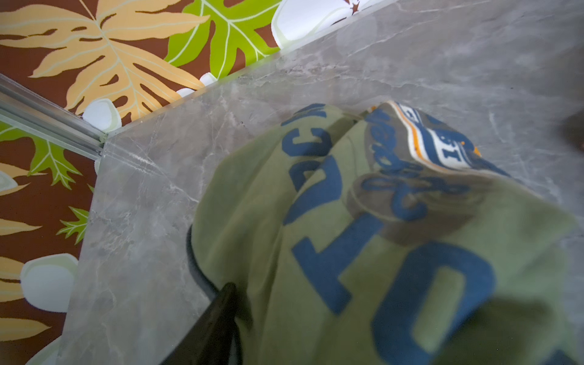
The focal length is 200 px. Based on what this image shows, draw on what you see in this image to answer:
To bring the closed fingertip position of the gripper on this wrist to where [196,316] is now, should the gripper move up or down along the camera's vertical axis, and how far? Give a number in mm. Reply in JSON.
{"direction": "down", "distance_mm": 65}

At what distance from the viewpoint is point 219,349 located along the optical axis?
75mm

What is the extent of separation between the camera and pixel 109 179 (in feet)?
0.966

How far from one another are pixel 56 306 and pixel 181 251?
0.229m

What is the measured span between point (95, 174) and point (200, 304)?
34.6cm

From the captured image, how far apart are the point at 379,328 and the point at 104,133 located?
494 mm

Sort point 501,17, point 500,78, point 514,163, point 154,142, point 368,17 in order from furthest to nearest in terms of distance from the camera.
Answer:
point 154,142, point 368,17, point 501,17, point 500,78, point 514,163

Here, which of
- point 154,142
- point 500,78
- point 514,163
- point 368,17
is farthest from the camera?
point 154,142

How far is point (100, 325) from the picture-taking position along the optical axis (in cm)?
21.5

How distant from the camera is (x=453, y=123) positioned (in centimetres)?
17.8

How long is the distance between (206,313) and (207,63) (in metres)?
0.328

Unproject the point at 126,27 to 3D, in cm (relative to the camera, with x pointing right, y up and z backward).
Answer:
(-20.2, 17.6, -25.1)

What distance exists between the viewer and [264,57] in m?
0.315

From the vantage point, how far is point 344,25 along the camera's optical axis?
0.867 ft

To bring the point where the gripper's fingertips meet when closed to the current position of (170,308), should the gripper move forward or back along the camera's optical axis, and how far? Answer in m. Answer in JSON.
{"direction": "forward", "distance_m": 0.103}

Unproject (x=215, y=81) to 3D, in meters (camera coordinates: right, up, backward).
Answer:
(-0.123, 0.152, -0.333)

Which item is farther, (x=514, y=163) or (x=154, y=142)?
(x=154, y=142)

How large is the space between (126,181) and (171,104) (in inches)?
5.06

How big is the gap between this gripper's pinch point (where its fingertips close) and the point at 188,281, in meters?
0.153

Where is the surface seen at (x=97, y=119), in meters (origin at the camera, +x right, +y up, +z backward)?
(-0.331, 0.097, -0.350)

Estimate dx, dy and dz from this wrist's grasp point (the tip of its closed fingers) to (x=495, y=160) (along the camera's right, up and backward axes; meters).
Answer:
(0.160, 0.066, -0.065)

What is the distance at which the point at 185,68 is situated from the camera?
1.010 ft

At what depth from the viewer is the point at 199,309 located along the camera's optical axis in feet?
0.617

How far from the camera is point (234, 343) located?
85 millimetres

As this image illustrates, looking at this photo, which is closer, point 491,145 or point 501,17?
point 491,145

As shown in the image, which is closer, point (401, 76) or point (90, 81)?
point (401, 76)

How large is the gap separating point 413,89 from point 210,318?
234mm
